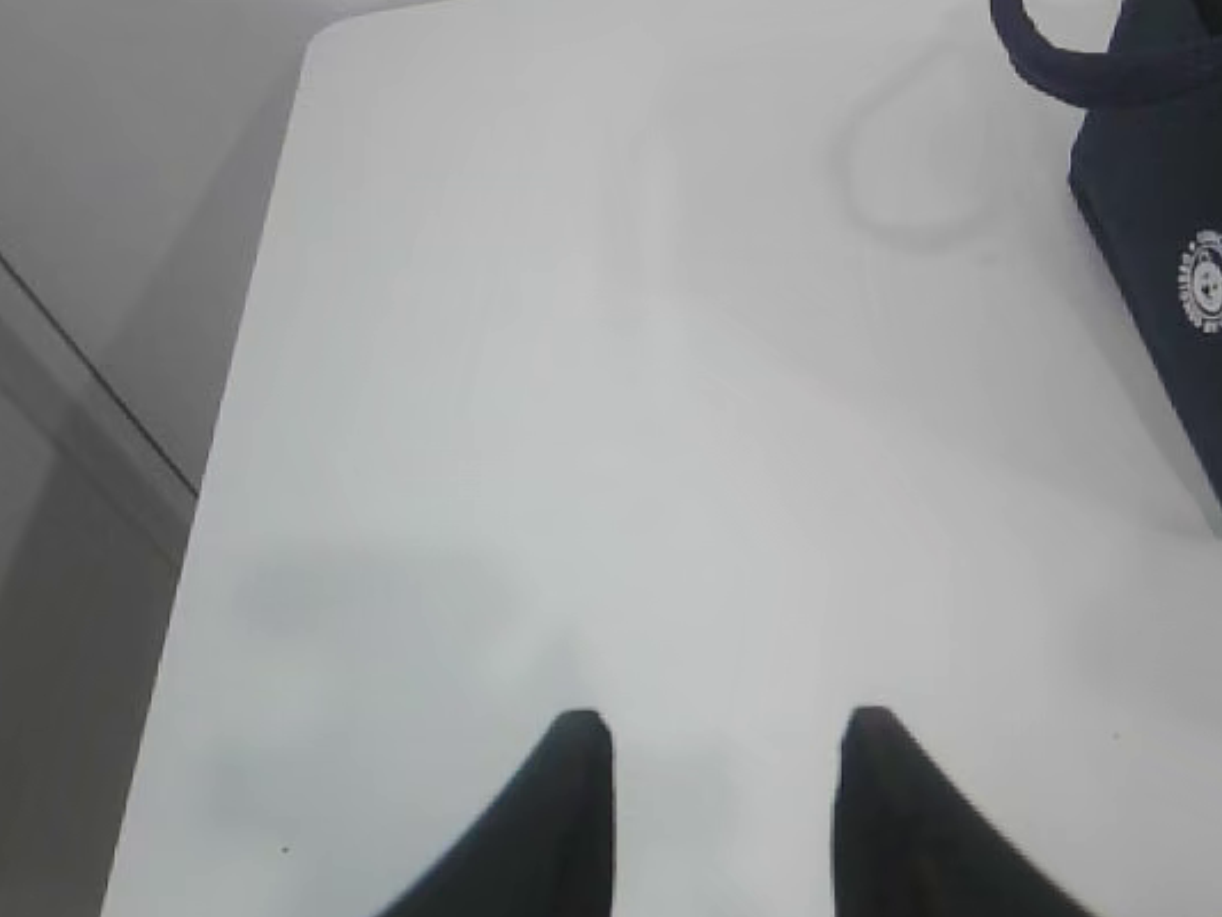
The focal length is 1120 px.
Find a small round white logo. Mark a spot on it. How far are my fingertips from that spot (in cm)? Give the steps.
Where the fingertips would meet: pixel (725, 825), depth ≈ 12.0 cm
Small round white logo: pixel (1209, 280), depth ≈ 38.8 cm
Ahead = object depth − fingertip depth = 38.8 − 12.0 = 26.8 cm
Right of the fingertips ≈ 17.1 cm
Down from the fingertips ≈ -10.8 cm
Straight-line distance = √(ahead² + right² + down²) = √(26.8² + 17.1² + (-10.8)²) = 33.6 cm
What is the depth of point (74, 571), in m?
0.756
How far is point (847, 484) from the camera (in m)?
0.434
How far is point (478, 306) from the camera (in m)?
0.530
